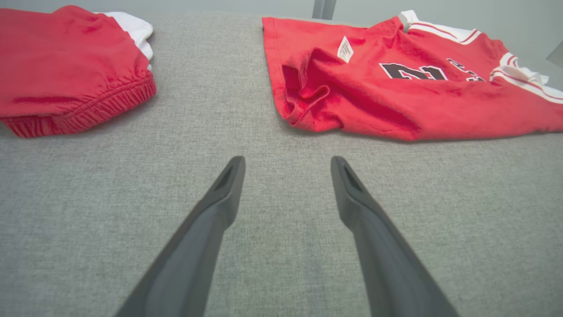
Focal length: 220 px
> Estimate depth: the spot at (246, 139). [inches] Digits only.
6.8
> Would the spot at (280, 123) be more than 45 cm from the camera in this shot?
No.
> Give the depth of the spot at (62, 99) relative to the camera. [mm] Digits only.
140
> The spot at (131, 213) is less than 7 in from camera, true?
Yes.
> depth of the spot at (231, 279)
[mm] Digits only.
124
